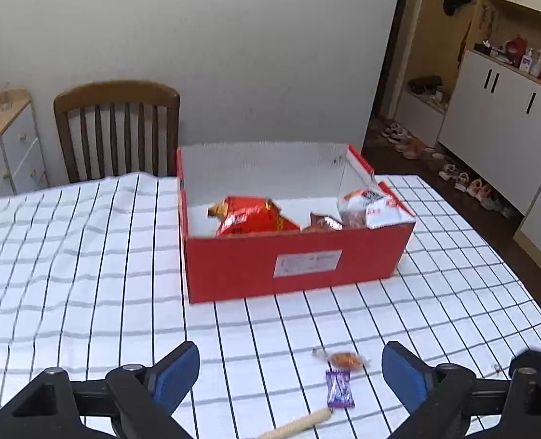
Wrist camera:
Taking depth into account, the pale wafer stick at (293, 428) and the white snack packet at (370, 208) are 26 cm apart.
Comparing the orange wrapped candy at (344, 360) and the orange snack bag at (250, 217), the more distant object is the orange snack bag.
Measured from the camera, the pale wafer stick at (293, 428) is 30 cm away.
